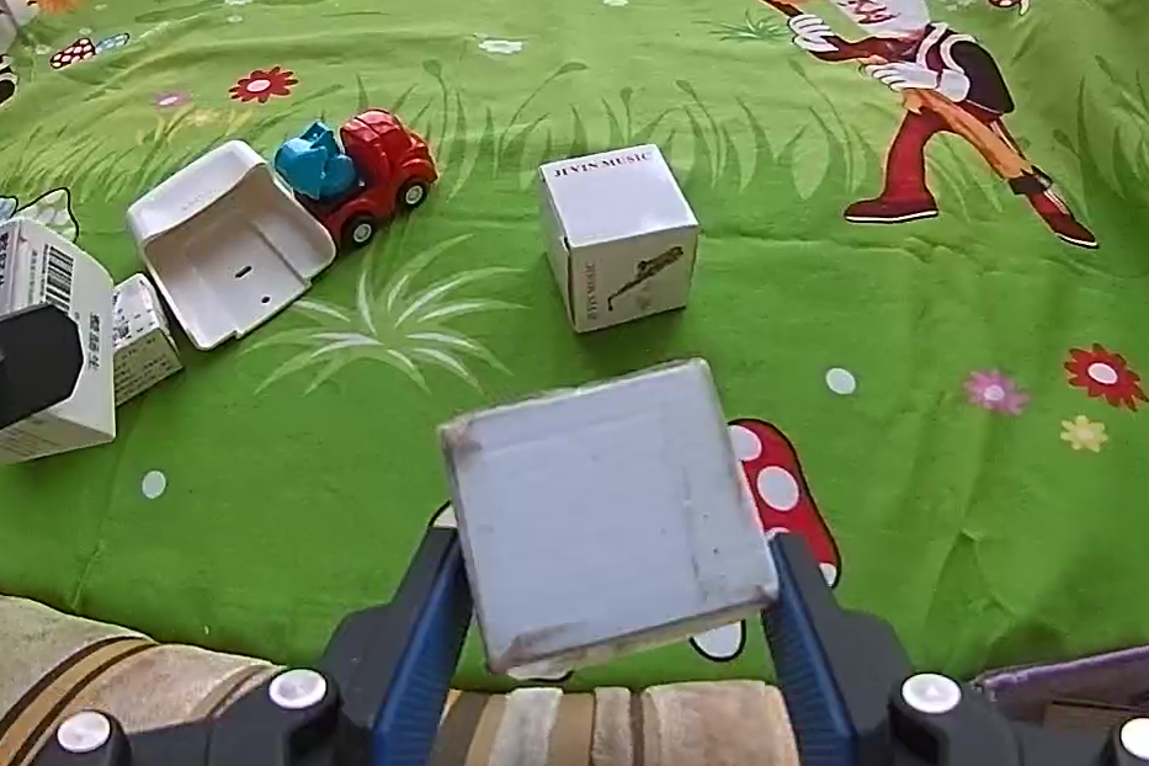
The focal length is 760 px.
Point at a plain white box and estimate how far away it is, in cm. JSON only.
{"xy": [607, 510], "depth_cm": 11.1}
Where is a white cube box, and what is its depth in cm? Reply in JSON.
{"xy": [620, 239], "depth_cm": 22.1}
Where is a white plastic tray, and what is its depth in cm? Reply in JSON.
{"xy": [233, 253], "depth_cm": 27.3}
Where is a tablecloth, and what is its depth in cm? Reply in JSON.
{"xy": [916, 383], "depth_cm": 23.8}
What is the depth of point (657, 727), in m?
0.145
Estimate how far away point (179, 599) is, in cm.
19.2
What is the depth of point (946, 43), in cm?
36.4
